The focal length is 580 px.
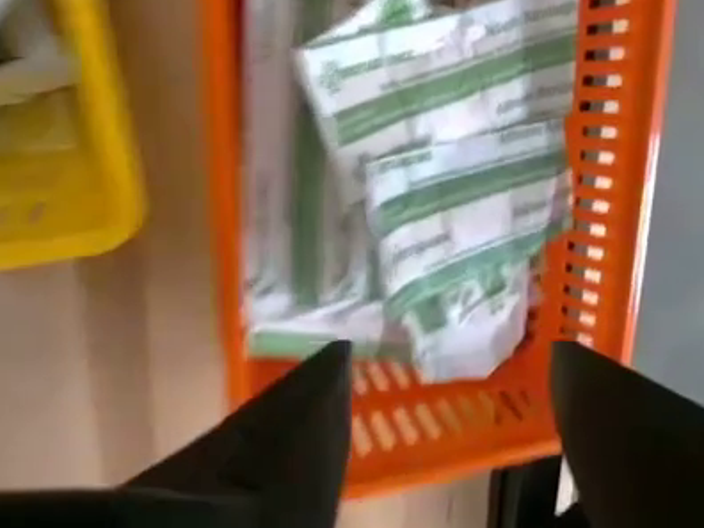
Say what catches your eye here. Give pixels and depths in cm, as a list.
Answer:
- orange basket [619,210]: 15.5 cm

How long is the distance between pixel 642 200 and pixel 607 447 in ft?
0.31

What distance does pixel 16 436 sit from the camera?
176 millimetres

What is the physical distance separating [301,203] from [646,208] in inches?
3.72

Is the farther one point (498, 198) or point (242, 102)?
point (498, 198)

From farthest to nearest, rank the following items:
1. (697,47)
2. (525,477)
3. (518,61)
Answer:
(697,47)
(525,477)
(518,61)

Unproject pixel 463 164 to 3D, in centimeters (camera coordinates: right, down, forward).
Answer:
(2.7, -2.4, 13.8)

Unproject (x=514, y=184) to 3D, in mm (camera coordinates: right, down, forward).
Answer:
(42, -21, 146)

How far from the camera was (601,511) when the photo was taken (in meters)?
0.08

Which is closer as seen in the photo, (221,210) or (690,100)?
(221,210)

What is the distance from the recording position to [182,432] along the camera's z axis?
0.19m

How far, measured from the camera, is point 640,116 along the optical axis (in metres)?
0.15

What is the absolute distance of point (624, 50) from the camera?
14.7 centimetres

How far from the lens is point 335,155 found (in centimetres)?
12.3

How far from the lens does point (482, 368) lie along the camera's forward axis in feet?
0.53

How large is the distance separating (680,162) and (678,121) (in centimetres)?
8.9

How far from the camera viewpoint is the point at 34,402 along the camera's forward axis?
175 mm

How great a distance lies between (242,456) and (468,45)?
0.11 metres
